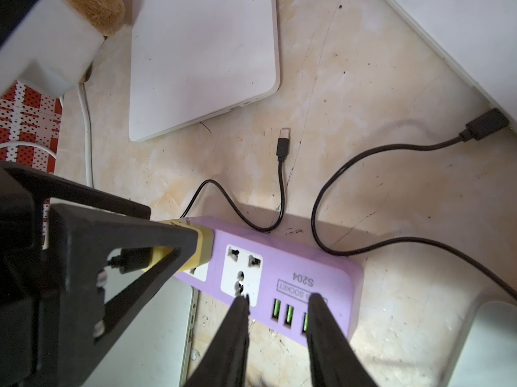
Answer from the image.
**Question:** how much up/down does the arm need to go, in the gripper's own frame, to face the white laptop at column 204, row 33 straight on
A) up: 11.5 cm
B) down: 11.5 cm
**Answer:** A) up: 11.5 cm

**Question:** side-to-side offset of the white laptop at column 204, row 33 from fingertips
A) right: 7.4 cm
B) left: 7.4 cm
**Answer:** B) left: 7.4 cm

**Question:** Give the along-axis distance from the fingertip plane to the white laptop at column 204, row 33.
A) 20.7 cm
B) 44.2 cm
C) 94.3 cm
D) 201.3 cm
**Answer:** A) 20.7 cm

